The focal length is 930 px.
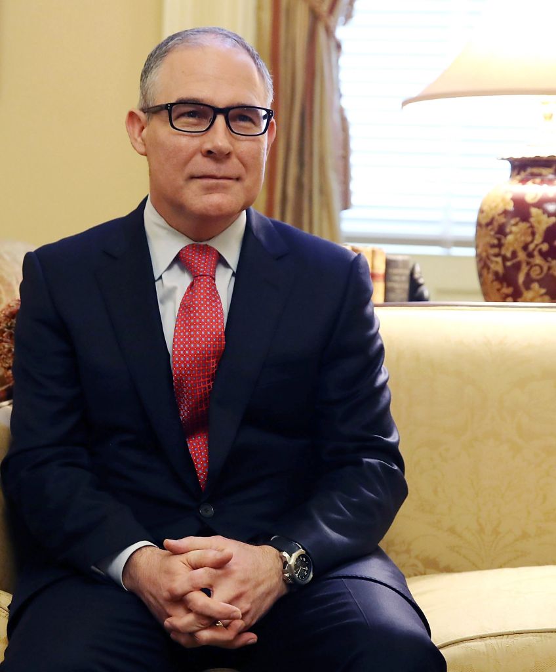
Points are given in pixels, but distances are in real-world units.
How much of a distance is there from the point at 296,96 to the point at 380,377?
70.6 inches

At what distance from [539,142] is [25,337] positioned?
142 centimetres

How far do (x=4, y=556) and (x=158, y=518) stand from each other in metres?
0.28

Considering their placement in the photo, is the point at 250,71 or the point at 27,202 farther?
the point at 27,202

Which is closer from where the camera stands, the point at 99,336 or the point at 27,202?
the point at 99,336

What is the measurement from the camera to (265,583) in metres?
1.38

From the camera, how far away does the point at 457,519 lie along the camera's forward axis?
1891 millimetres

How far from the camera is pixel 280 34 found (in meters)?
3.18

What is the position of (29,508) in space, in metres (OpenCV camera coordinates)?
(-0.40, 0.28, 1.49)

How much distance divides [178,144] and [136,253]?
0.20 meters

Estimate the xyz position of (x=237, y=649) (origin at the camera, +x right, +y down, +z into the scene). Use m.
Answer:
(-0.06, 0.49, 1.45)

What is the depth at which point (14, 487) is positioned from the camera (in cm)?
151

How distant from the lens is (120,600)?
141 centimetres

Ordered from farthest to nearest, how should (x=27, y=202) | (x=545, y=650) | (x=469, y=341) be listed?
(x=27, y=202) > (x=469, y=341) > (x=545, y=650)

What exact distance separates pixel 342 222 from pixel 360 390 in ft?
6.69

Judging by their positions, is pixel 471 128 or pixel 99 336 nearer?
pixel 99 336

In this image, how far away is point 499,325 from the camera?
1956 mm

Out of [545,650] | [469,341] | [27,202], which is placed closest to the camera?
[545,650]

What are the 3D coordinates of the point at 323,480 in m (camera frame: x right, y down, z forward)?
(0.08, 0.25, 1.57)

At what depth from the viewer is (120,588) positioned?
56.5 inches

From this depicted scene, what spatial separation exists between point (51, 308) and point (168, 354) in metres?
0.21

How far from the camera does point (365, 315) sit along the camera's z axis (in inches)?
64.6

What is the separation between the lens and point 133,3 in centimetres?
322
